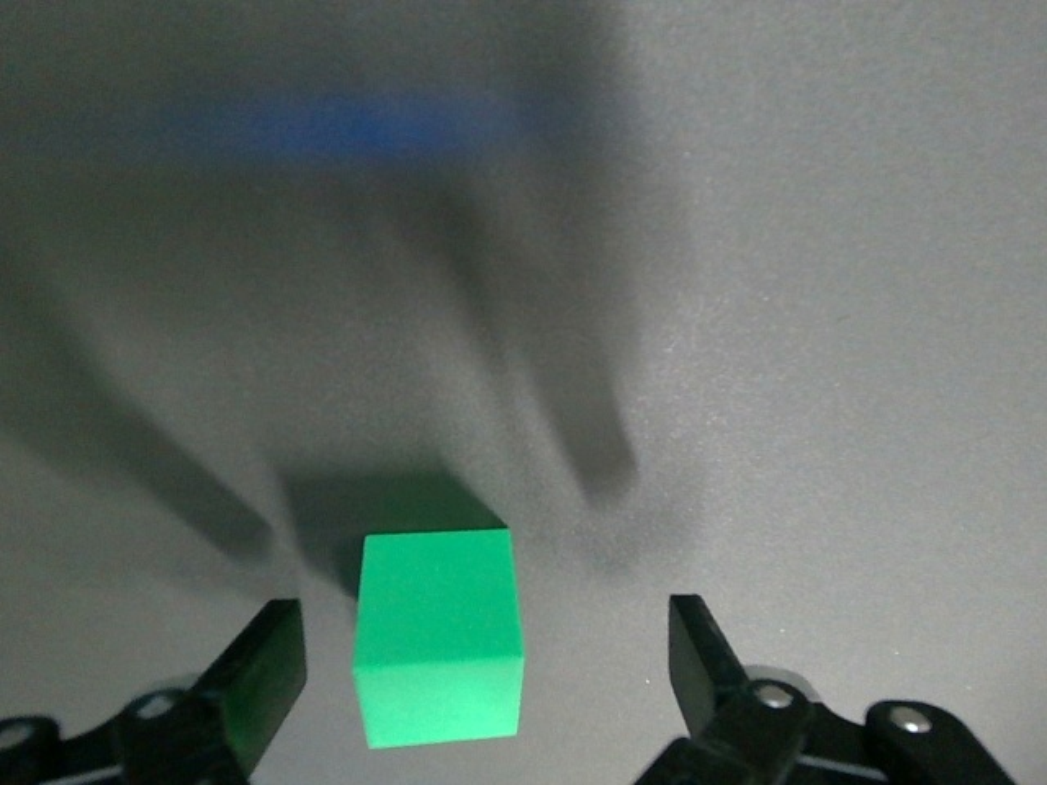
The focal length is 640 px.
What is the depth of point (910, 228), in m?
0.116
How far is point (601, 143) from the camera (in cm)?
10.0
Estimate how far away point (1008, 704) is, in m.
0.258
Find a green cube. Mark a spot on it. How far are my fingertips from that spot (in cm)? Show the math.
Where the fingertips would meet: at (488, 639), depth ≈ 16.4 cm
Green cube: at (437, 663), depth ≈ 12.9 cm
Ahead = object depth - fingertip depth = 12.9 - 16.4 = -3.5 cm
Right of the fingertips ≈ -0.8 cm
Down from the fingertips ≈ -0.8 cm
Total distance = √(ahead² + right² + down²) = √((-3.5)² + (-0.8)² + (-0.8)²) = 3.7 cm
